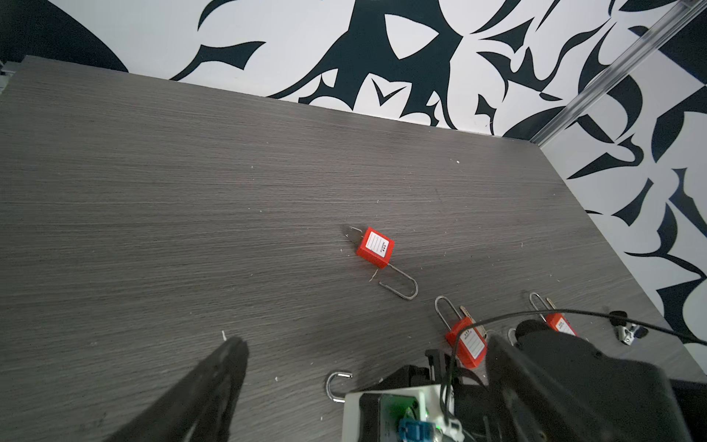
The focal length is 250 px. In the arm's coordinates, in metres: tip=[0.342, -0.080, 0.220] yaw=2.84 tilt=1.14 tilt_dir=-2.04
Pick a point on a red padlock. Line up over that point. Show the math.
Red padlock: pixel (472, 343)
Going straight down, the gripper lands at: (292, 390)
Error right in the image: about 0.224 m
Error up in the image: about 0.049 m
Image right, in the arm's axes = (cos(yaw), sin(yaw)) = (cos(2.84), sin(2.84)) = (-0.955, 0.297)
Image up, in the arm's axes = (-sin(yaw), cos(yaw)) = (-0.297, -0.955)
Move = error right * image right + error up * image up = 0.224 * (-0.955, 0.297) + 0.049 * (-0.297, -0.955) = (-0.228, 0.020) m
Goal = tip + move = (0.342, -0.080) + (-0.228, 0.020) = (0.114, -0.060) m
Length of the move = sqrt((-0.228)^2 + 0.020^2) = 0.229 m
Lined up to begin with (within 0.02 m)? 0.229 >= 0.02, so no
